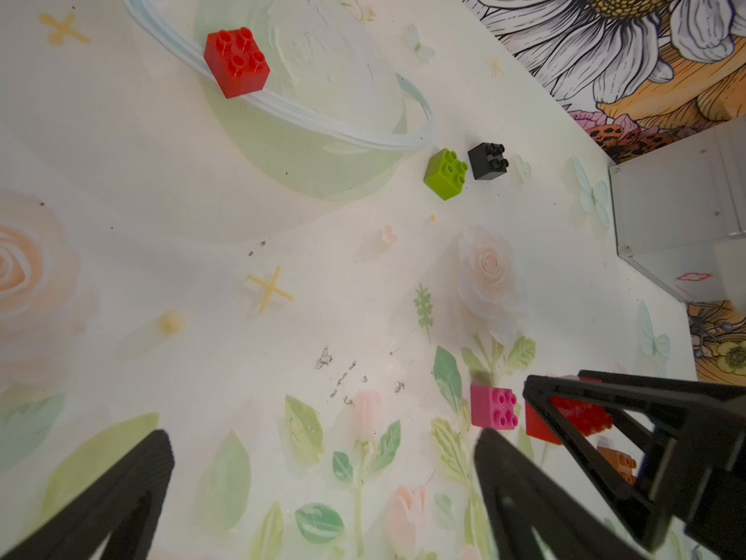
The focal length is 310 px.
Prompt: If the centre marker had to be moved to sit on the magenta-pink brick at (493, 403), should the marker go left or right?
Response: right

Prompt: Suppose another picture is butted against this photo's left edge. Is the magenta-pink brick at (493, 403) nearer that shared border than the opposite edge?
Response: no

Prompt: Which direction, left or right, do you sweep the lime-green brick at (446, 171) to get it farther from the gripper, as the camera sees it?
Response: right

